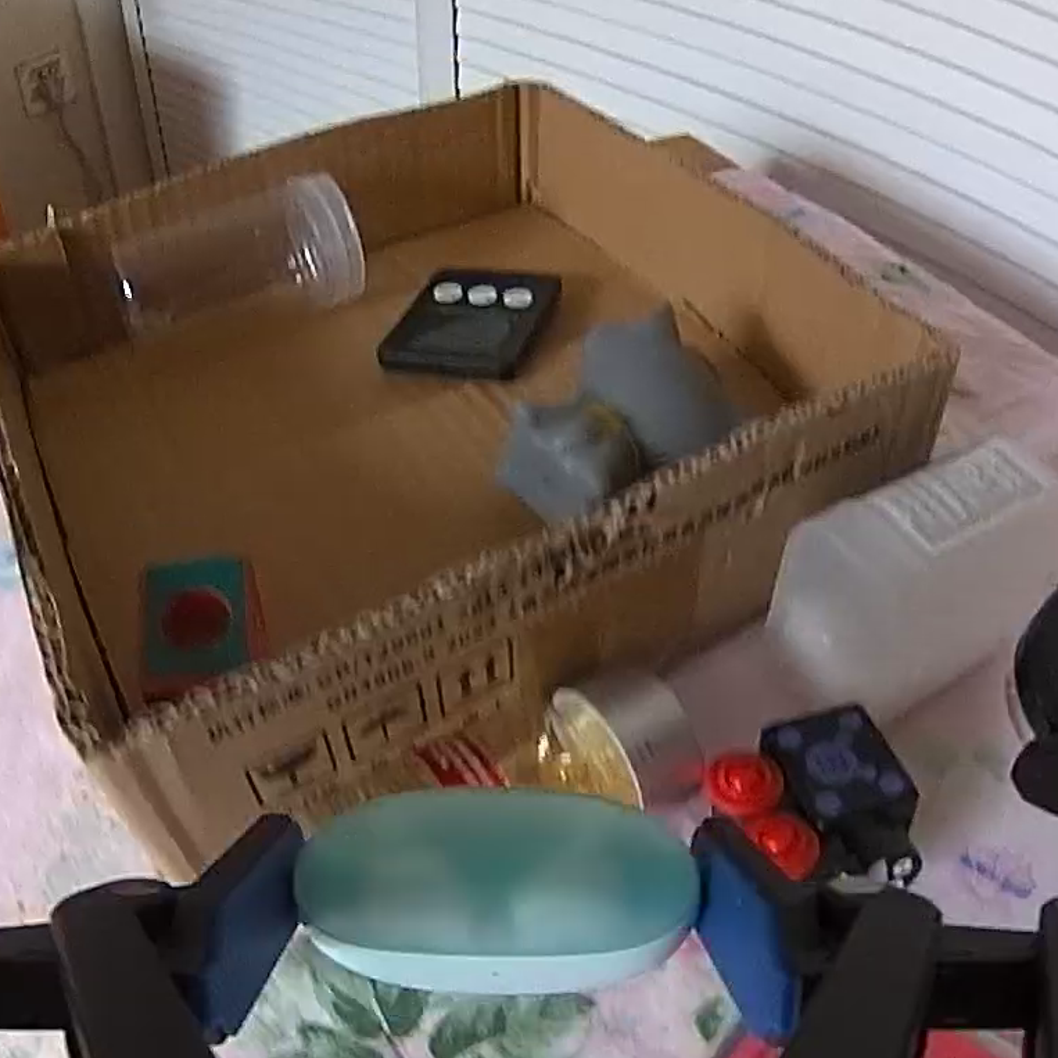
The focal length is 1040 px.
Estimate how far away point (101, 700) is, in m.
0.22
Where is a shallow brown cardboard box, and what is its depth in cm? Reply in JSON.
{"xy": [423, 603], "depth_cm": 21.2}
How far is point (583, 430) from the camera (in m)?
0.28
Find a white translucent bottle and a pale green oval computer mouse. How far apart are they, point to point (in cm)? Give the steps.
White translucent bottle: pixel (915, 578), depth: about 23.6 cm
Pale green oval computer mouse: pixel (469, 890), depth: about 12.8 cm
Difference in the image plane: about 11.2 cm
Depth difference = 23.6 - 12.8 = 10.8 cm
Distance = sqrt(difference in the image plane^2 + depth difference^2) = sqrt(11.2^2 + 10.8^2) = 15.6 cm
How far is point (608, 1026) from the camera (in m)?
0.23
